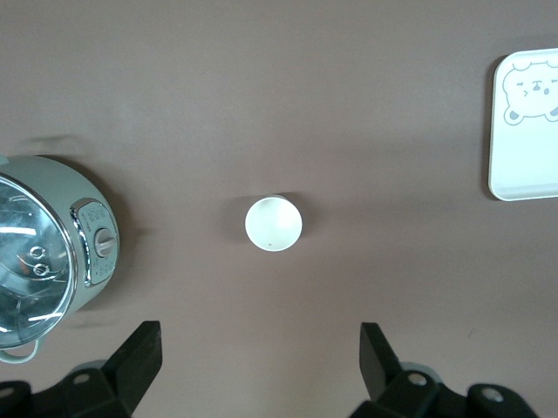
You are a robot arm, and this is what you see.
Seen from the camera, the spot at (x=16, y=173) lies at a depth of 16.2 inches.
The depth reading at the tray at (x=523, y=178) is 20.9 inches.
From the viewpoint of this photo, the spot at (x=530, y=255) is 22.2 inches away.
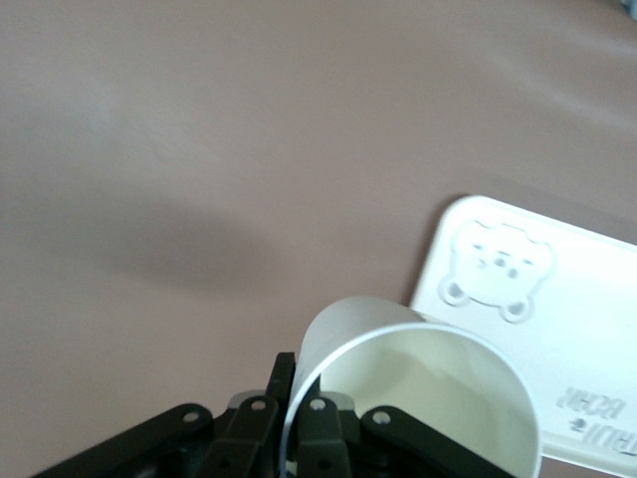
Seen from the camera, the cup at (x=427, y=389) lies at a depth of 7.2 inches.
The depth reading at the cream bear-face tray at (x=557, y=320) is 14.3 inches.
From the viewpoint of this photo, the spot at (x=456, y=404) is 6.6 inches away.
